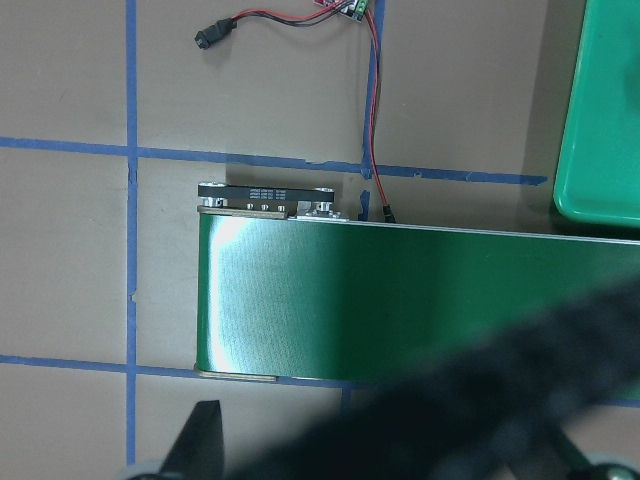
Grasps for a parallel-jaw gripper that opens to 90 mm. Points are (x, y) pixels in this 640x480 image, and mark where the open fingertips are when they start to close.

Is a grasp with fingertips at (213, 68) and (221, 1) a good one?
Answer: Yes

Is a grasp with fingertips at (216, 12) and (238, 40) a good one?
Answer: Yes

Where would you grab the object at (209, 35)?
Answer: [[206, 18], [228, 50]]

